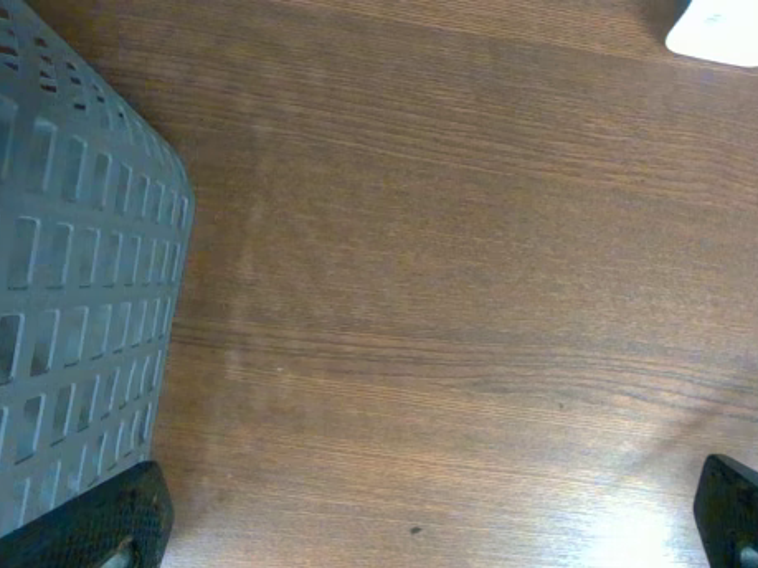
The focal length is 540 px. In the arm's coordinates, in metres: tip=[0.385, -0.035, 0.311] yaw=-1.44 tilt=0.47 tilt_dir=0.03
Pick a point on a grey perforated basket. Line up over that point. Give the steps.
Grey perforated basket: at (48, 278)
Spot straight below the gripper: (416, 345)
Offset right in the image ≈ -0.153 m
Offset up in the image ≈ 0.041 m
Image right, in the arm's axes = (cos(yaw), sin(yaw)) = (cos(-1.44), sin(-1.44)) = (0.130, -0.991)
Image up, in the arm's axes = (-sin(yaw), cos(yaw)) = (0.991, 0.130)
Move = offset right · image right + offset up · image up = -0.153 · (0.130, -0.991) + 0.041 · (0.991, 0.130) = (0.021, 0.157) m
New position = tip + move = (0.385, -0.035) + (0.021, 0.157) = (0.406, 0.122) m
Distance to move = √(0.021² + 0.157²) = 0.158 m
Lined up to begin with (within 0.02 m)? 0.158 ≥ 0.02, so no
